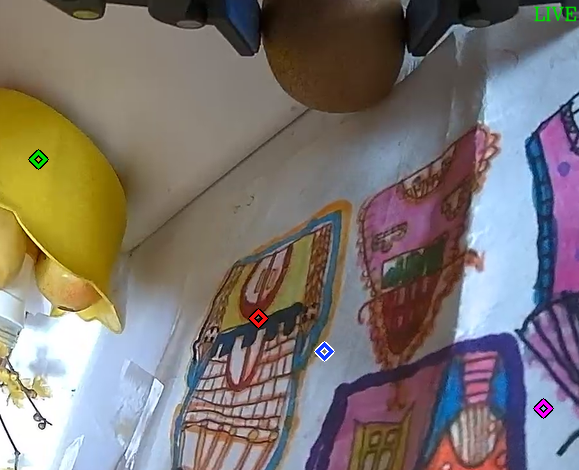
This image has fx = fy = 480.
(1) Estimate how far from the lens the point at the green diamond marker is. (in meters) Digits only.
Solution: 0.251
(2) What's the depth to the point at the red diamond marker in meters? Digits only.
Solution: 0.157
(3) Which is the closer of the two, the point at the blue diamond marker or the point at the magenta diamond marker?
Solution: point at the magenta diamond marker
